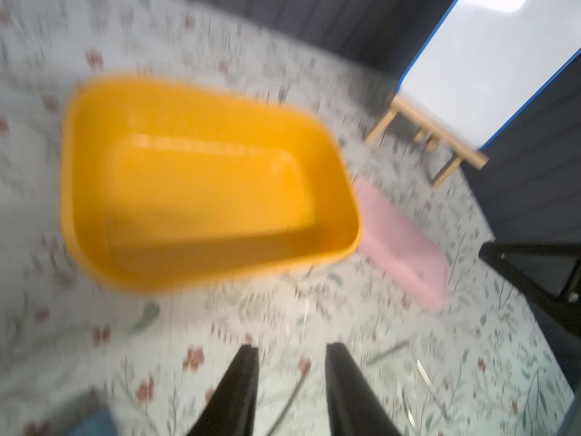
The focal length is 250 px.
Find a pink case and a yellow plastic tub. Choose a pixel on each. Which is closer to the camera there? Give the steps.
Pink case: pixel (399, 249), depth ≈ 34.0 cm
Yellow plastic tub: pixel (207, 189), depth ≈ 25.5 cm
Depths: 25.5 < 34.0
Closer: yellow plastic tub
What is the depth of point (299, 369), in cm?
23.3
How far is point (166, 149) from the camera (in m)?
0.250
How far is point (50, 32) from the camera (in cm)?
24.0
